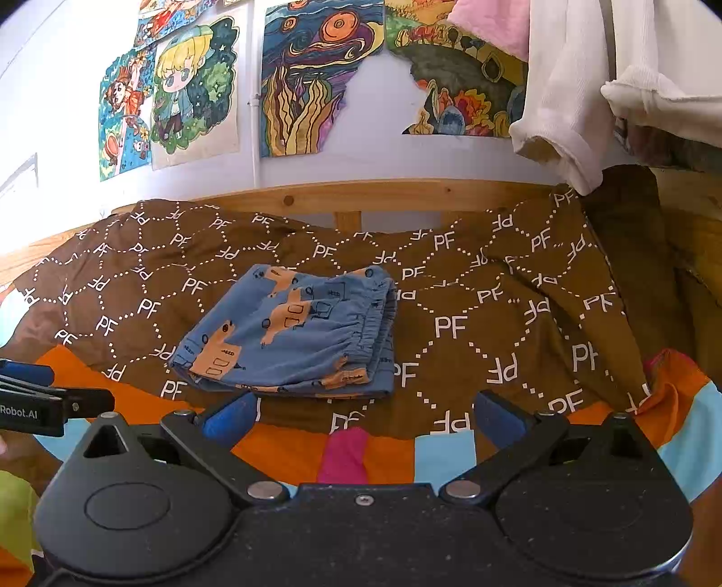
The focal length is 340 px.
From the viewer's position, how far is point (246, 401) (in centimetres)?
11.9

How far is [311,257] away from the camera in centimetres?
53.1

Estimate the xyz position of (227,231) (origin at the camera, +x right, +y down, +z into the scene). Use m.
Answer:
(-0.229, -0.134, 0.516)

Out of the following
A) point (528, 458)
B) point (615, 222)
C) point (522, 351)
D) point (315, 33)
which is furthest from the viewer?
point (315, 33)

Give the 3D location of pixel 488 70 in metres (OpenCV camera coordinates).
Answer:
(0.234, -0.461, 0.489)

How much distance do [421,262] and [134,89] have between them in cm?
87.0

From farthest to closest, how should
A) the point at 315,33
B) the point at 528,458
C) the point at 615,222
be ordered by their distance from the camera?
the point at 315,33 → the point at 615,222 → the point at 528,458

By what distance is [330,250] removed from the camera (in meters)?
0.54

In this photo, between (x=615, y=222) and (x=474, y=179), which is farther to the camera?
(x=474, y=179)

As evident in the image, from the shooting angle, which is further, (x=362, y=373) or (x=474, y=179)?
(x=474, y=179)

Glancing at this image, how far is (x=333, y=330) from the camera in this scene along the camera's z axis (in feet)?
1.03

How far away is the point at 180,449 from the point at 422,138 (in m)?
0.64

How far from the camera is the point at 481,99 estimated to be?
20.41 inches

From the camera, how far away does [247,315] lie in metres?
0.36

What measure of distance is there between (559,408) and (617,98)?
27.7 centimetres

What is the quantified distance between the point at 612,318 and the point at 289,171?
2.020 ft

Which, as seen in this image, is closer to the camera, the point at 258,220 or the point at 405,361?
the point at 405,361

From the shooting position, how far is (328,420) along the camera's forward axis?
0.967ft

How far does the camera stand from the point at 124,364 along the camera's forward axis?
341mm

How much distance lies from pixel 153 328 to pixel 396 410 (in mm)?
330

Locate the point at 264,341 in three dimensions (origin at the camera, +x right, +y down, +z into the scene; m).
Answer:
(-0.102, 0.029, 0.328)

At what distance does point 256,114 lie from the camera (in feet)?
1.92

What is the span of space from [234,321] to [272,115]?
477 mm
